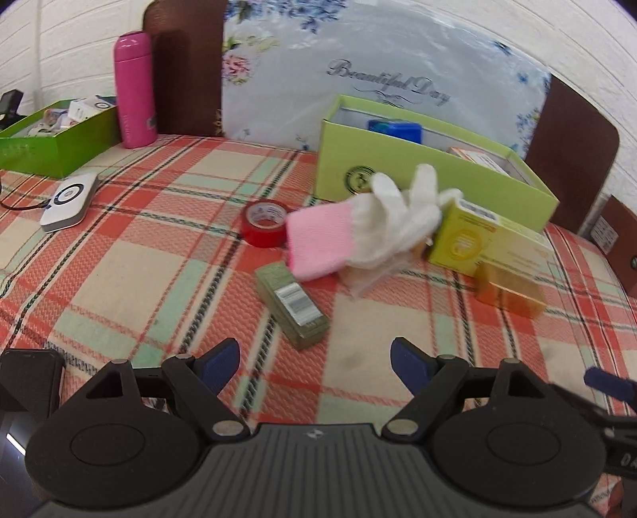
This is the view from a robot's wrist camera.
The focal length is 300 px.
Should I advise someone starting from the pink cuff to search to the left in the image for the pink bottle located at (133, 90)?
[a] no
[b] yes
b

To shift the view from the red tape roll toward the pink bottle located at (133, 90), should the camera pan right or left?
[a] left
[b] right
a

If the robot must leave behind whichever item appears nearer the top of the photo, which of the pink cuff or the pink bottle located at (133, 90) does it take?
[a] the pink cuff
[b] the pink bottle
a

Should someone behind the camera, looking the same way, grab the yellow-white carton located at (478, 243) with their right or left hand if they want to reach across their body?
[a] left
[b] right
a

